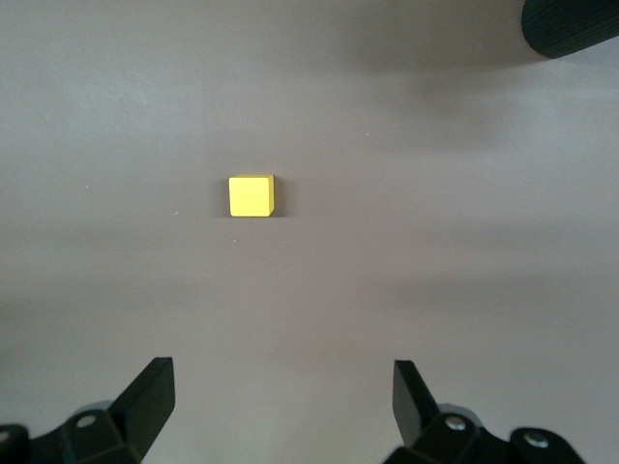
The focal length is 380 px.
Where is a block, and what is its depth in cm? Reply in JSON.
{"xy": [250, 196], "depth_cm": 47.0}
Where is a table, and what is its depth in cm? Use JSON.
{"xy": [282, 388], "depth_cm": 58.8}
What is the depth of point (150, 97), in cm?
49.5
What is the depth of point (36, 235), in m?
0.54
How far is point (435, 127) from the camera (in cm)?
49.1
